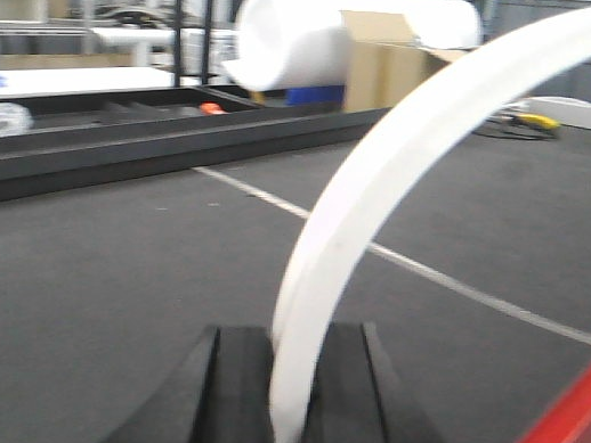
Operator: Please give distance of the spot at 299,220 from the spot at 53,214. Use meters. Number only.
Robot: 0.437
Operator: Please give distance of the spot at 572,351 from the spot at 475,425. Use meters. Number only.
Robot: 0.222
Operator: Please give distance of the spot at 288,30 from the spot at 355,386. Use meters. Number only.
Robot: 1.958
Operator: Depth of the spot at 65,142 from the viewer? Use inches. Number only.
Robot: 47.5
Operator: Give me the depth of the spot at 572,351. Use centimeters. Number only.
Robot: 72.7
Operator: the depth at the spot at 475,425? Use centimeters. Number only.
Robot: 58.6
